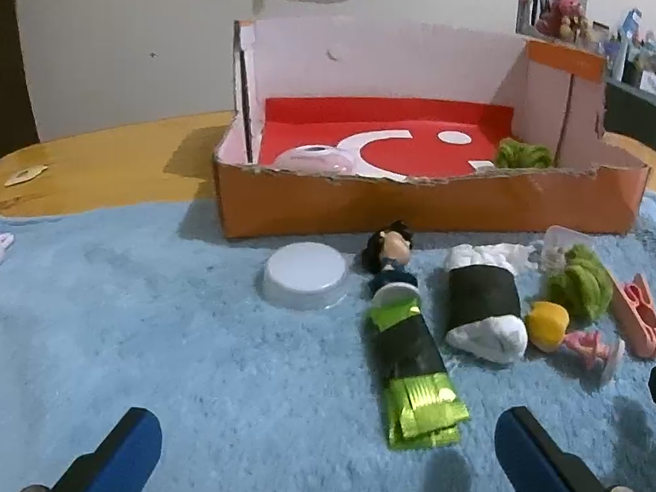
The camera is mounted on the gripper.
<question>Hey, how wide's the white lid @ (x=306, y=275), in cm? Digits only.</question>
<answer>3.7</answer>
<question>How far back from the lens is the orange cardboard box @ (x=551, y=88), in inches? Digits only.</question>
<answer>11.7</answer>
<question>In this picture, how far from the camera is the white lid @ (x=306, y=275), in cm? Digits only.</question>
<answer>17.9</answer>
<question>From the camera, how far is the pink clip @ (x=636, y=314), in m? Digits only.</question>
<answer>0.154</answer>
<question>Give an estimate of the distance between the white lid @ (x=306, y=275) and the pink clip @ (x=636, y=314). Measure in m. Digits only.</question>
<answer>0.161</answer>
